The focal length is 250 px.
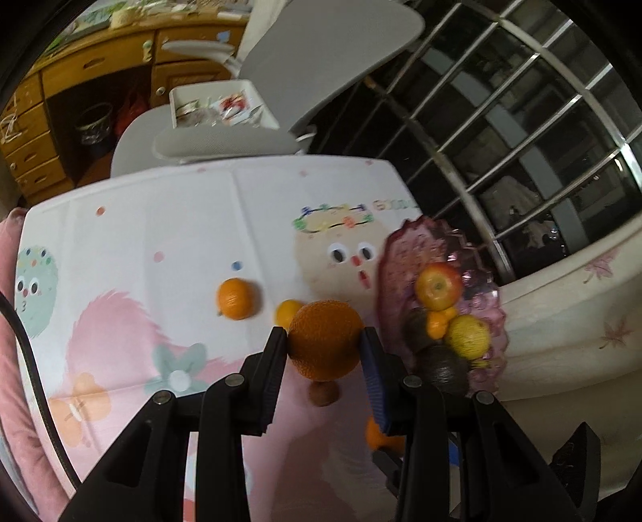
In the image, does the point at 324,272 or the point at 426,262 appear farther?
the point at 426,262

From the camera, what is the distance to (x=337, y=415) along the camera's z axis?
23.4cm

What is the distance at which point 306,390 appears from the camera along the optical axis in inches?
9.22

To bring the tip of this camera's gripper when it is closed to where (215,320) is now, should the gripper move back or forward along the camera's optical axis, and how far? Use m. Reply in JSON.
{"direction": "forward", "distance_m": 0.095}

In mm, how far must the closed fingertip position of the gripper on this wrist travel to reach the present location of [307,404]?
140

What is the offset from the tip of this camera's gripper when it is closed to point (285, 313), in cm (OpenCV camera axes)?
(-3.3, 0.4, 10.1)

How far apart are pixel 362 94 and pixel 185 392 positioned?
2.600ft

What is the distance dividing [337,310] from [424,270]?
0.23m

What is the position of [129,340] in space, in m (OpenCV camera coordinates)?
(-0.185, 0.065, 0.180)

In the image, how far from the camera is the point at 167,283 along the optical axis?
218 mm

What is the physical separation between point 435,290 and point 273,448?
10.40 inches

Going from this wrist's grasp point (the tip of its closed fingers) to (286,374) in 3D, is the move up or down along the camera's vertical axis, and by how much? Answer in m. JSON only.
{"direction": "down", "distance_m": 0.067}

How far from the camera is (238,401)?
73mm

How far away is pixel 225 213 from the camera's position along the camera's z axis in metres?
0.28

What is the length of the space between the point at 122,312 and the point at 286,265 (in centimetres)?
19.1

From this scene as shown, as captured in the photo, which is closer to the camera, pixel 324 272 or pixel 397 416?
pixel 397 416

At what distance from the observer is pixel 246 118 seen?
53.2cm

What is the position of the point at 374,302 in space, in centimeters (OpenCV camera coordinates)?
(6.9, 3.7, 31.0)

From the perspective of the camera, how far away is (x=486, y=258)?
0.44 metres

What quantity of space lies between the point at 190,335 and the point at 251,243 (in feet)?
0.40

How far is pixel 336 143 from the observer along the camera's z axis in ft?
2.47

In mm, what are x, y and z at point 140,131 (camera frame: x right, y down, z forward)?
(-503, -396, 471)

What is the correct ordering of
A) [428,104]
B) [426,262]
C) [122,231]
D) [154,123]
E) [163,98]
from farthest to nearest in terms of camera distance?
[163,98]
[154,123]
[428,104]
[426,262]
[122,231]

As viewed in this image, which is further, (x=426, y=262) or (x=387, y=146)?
(x=387, y=146)

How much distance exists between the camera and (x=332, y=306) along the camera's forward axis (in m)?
0.12

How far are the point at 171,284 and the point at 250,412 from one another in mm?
200

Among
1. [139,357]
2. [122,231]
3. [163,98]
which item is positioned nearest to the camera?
[139,357]
